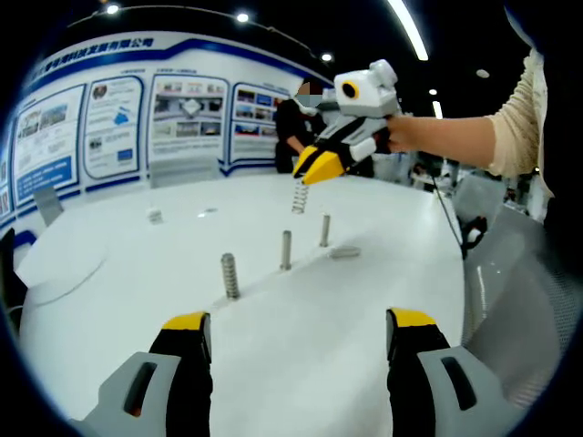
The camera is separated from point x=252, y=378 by 118 mm.
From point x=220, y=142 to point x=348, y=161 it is 2229 mm.
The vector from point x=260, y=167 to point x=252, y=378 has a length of 2635 mm.
